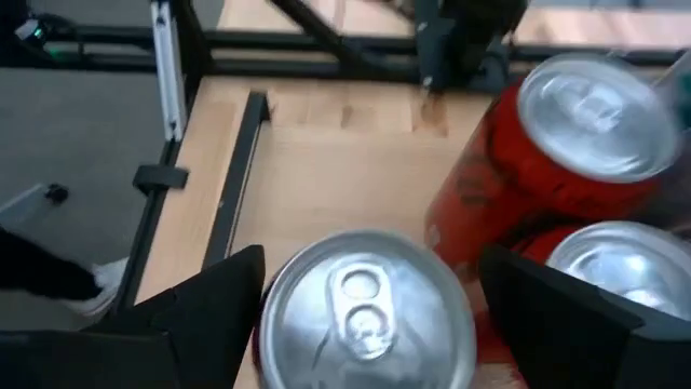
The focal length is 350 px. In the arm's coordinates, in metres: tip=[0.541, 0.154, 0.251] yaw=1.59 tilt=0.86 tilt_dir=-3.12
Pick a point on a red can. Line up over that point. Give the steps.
Red can: pixel (365, 308)
Spot straight below the gripper: (375, 256)
Error right in the picture ≈ -0.004 m
Error up in the picture ≈ -0.017 m
Picture right, in the arm's axes = (cos(yaw), sin(yaw)) = (cos(1.59), sin(1.59)) = (-0.019, 1.000)
Picture up, in the arm's axes = (-sin(yaw), cos(yaw)) = (-1.000, -0.019)
Move = error right · picture right + error up · picture up = -0.004 · (-0.019, 1.000) + (-0.017) · (-1.000, -0.019) = (0.017, -0.004) m
Target = tip + move = (0.541, 0.154) + (0.017, -0.004) = (0.558, 0.150) m
Distance to move = √(0.017² + (-0.004)²) = 0.017 m
Already lined up (within 0.02 m)? 0.017 < 0.02, so yes
